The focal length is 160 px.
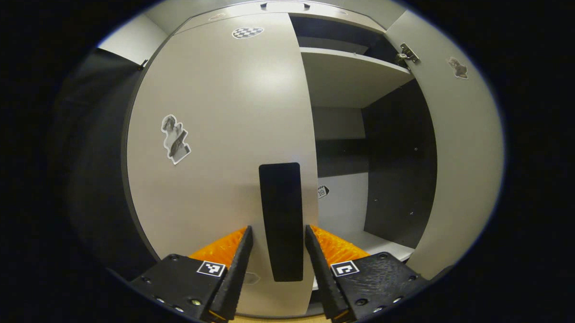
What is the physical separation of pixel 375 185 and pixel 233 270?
45.0 cm

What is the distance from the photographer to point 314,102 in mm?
388

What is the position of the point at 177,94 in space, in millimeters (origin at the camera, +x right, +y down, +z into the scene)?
(-132, -92, 132)

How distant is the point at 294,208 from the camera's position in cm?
12.3

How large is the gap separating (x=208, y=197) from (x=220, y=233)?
0.158 ft

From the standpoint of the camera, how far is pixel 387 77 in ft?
0.697

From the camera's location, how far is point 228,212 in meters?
0.137

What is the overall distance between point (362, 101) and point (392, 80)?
0.149 metres

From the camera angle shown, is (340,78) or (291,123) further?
(340,78)

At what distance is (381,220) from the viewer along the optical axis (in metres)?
0.354

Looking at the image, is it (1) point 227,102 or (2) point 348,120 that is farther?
(2) point 348,120

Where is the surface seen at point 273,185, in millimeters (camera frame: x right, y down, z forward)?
(-11, 22, 122)

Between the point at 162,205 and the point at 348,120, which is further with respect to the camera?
the point at 348,120

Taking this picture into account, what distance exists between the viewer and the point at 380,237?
35.2 centimetres

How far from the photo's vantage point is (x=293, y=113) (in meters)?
0.142

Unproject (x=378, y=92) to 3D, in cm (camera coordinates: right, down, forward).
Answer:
(22.5, -19.3, 29.3)

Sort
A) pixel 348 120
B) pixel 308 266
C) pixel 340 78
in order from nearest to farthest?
pixel 308 266 → pixel 340 78 → pixel 348 120

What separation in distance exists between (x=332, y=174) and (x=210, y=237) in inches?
15.16

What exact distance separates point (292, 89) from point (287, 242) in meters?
0.170

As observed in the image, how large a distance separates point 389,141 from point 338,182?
0.206 m

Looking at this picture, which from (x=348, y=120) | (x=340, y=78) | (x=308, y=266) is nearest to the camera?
(x=308, y=266)

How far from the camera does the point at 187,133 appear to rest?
0.438 ft

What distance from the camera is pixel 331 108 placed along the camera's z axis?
436mm
